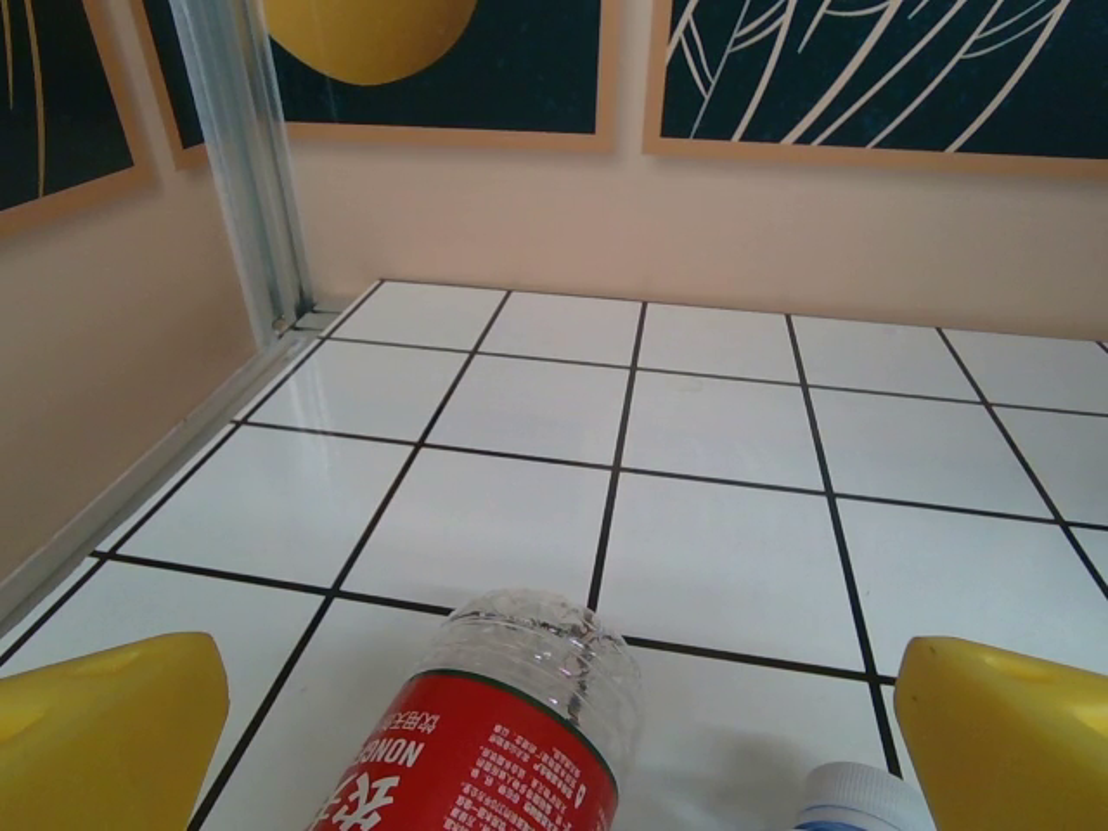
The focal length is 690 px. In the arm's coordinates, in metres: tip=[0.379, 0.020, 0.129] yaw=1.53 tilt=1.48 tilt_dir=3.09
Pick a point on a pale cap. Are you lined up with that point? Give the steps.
Pale cap: pixel (857, 800)
Where the gripper would land if lowered straight down: below the image
Gap right in the image ≈ 0.073 m
Gap up in the image ≈ 0.029 m
Image right, in the arm's axes = (cos(yaw), sin(yaw)) = (cos(1.53), sin(1.53)) = (0.041, 0.999)
Image up, in the arm's axes = (-sin(yaw), cos(yaw)) = (-0.999, 0.041)
Move = gap right × image right + gap up × image up = 0.073 × (0.041, 0.999) + 0.029 × (-0.999, 0.041) = (-0.026, 0.074) m
New position = tip + move = (0.379, 0.020) + (-0.026, 0.074) = (0.353, 0.094) m
Length of the move = √((-0.026)² + 0.074²) = 0.078 m
Lined up (within 0.02 m)? 0.078 ≥ 0.02, so no
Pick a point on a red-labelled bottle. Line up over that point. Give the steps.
Red-labelled bottle: pixel (502, 745)
Where the gripper would land if lowered straight down: below the image
Gap right in the image ≈ -0.011 m
Gap up in the image ≈ 0.027 m
Image right, in the arm's axes = (cos(yaw), sin(yaw)) = (cos(1.53), sin(1.53)) = (0.041, 0.999)
Image up, in the arm's axes = (-sin(yaw), cos(yaw)) = (-0.999, 0.041)
Move = gap right × image right + gap up × image up = -0.011 × (0.041, 0.999) + 0.027 × (-0.999, 0.041) = (-0.027, -0.010) m
New position = tip + move = (0.379, 0.020) + (-0.027, -0.010) = (0.352, 0.010) m
Length of the move = √((-0.027)² + (-0.010)²) = 0.029 m
Lined up already (within 0.02 m)? 0.029 ≥ 0.02, so no
